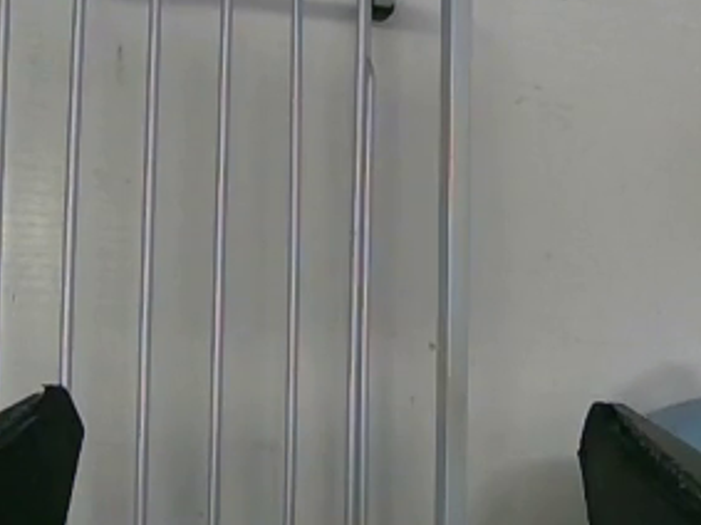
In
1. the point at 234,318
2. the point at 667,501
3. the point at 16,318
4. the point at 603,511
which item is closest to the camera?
the point at 667,501

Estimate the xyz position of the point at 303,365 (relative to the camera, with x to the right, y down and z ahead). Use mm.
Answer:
(-18, 40, 373)

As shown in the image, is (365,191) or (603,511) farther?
(365,191)

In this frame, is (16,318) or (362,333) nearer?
(16,318)

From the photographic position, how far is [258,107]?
1.236ft

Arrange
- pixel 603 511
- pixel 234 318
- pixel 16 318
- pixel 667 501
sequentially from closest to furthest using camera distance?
pixel 667 501 → pixel 603 511 → pixel 16 318 → pixel 234 318

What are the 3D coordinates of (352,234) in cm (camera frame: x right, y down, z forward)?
(0.1, -1.1, 38.3)

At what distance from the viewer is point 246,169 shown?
373 millimetres

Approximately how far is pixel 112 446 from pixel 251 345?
2.47 inches

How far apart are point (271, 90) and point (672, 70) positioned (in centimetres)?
18.2

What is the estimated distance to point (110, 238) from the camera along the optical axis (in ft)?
1.171

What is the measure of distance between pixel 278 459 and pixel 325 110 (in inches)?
5.39

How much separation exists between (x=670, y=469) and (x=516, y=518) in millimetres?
296

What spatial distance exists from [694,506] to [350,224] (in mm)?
290

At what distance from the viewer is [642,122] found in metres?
0.424

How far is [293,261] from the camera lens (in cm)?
37.4

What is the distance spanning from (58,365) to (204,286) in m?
0.060

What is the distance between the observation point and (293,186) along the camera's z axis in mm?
377

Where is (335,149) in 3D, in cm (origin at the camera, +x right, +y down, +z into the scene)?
(-0.6, -4.4, 38.4)

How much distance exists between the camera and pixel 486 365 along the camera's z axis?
395mm

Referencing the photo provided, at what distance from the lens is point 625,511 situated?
0.409 ft

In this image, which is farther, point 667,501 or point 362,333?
point 362,333

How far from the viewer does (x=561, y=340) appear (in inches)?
15.95
